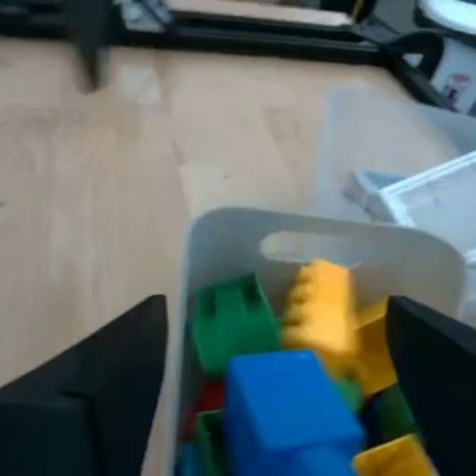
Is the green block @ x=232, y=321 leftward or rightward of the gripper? left
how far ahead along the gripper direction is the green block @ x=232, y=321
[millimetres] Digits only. 53
